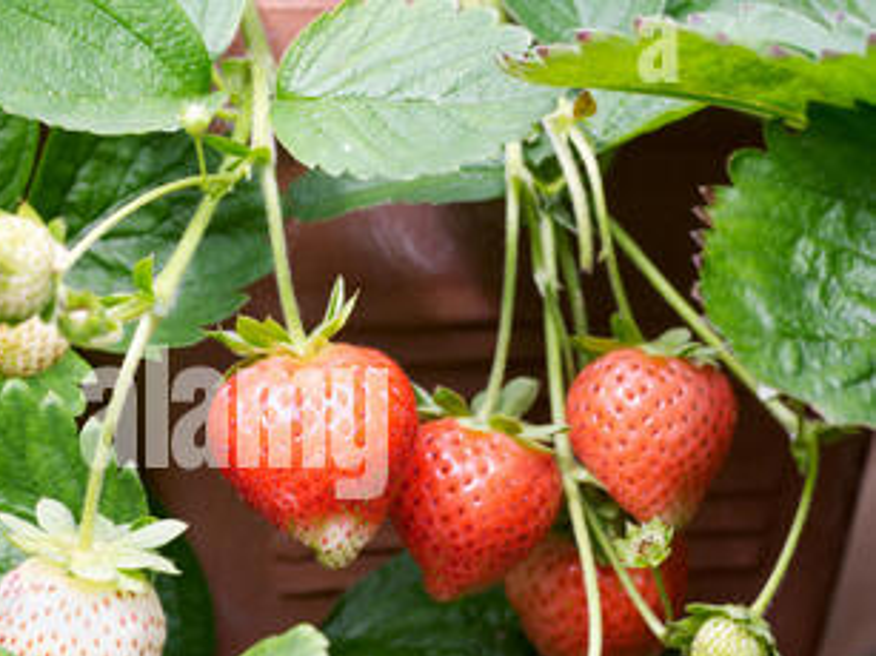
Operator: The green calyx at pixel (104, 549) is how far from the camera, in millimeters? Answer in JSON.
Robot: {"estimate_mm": 367}
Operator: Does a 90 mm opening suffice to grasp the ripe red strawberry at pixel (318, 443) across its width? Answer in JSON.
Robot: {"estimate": true}
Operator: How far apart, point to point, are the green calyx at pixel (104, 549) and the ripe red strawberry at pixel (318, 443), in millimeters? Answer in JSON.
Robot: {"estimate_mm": 40}
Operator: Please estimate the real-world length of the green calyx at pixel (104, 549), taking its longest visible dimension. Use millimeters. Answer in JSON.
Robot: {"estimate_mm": 29}
